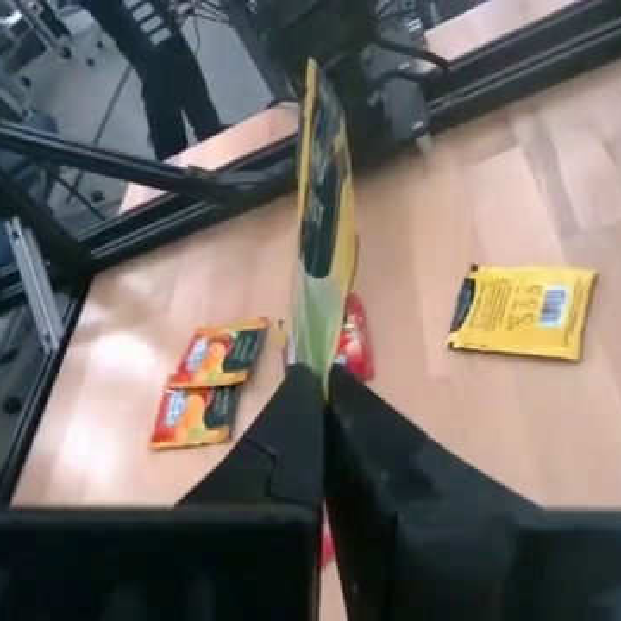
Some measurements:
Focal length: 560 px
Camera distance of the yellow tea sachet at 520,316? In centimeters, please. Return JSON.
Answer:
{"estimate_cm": 33.3}
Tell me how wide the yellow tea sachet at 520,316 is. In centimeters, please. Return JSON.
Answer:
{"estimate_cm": 7.4}
